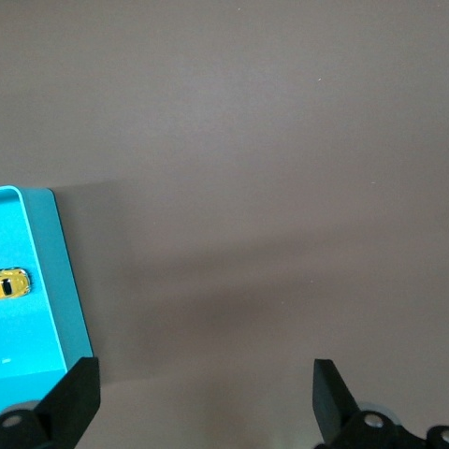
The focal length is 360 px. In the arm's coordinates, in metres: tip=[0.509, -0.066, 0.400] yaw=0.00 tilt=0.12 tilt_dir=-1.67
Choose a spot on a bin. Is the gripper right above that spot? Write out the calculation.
Bin: pixel (61, 282)
Where the gripper would land: (227, 215)
Gap right in the picture: about -0.248 m
Gap up in the picture: about -0.088 m
Picture right, in the arm's axes = (cos(yaw), sin(yaw)) = (cos(0.00), sin(0.00)) = (1.000, 0.000)
Picture up, in the arm's axes = (-sin(yaw), cos(yaw)) = (0.000, 1.000)
Move = gap right * picture right + gap up * picture up = -0.248 * (1.000, 0.000) + (-0.088) * (0.000, 1.000) = (-0.248, -0.088) m
Target = tip + move = (0.509, -0.066) + (-0.248, -0.088) = (0.261, -0.154) m
Distance to move = sqrt((-0.248)^2 + (-0.088)^2) = 0.263 m
Lined up (within 0.02 m)? 0.263 >= 0.02, so no
